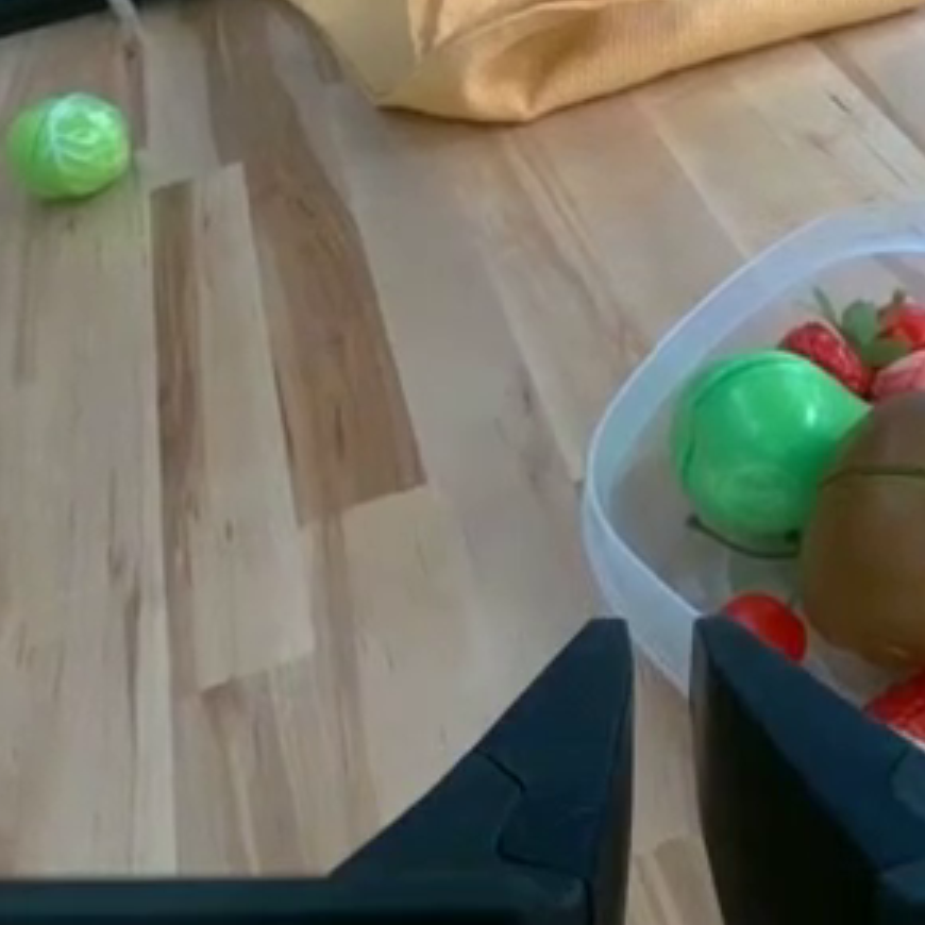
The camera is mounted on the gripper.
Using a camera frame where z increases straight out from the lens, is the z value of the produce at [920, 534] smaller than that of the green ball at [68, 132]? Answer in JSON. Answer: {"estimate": "yes"}
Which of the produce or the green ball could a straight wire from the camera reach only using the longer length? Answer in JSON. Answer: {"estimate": "the green ball"}
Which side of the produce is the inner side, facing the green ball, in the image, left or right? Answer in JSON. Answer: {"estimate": "left"}
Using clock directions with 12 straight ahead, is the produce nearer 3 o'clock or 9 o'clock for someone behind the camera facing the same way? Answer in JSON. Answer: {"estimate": "3 o'clock"}
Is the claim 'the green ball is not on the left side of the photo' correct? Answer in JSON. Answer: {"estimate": "no"}
